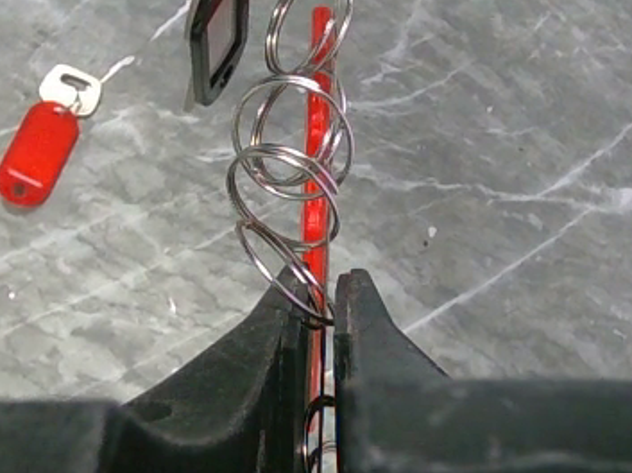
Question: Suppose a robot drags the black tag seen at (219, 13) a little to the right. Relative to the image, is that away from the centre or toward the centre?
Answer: Toward the centre

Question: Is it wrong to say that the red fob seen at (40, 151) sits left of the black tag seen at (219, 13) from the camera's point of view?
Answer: No

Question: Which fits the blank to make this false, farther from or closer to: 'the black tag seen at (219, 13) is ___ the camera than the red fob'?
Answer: Farther from

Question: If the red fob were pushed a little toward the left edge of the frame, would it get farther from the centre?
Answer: Yes

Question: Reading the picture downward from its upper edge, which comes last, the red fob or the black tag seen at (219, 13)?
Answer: The red fob

